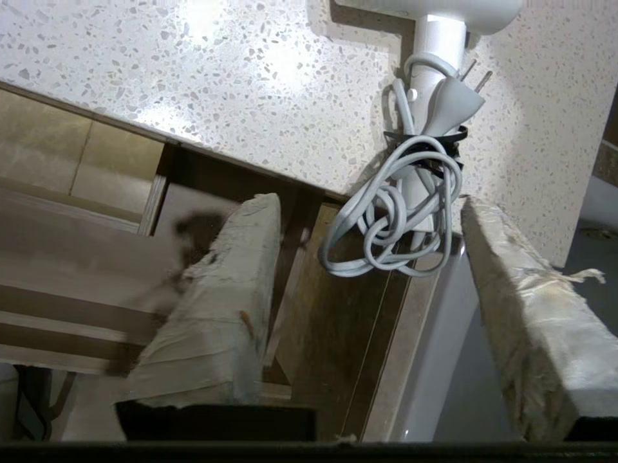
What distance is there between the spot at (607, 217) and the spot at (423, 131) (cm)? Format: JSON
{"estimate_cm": 59.3}
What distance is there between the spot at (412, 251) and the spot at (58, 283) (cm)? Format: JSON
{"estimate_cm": 68.8}
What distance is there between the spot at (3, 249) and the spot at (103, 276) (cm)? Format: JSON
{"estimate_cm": 15.4}
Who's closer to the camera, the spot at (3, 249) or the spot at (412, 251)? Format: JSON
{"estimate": "spot at (412, 251)"}
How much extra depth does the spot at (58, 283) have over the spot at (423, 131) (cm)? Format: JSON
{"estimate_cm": 48.4}
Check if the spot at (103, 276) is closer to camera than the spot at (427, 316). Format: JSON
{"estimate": false}
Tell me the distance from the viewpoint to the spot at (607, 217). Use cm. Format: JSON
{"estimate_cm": 66.2}
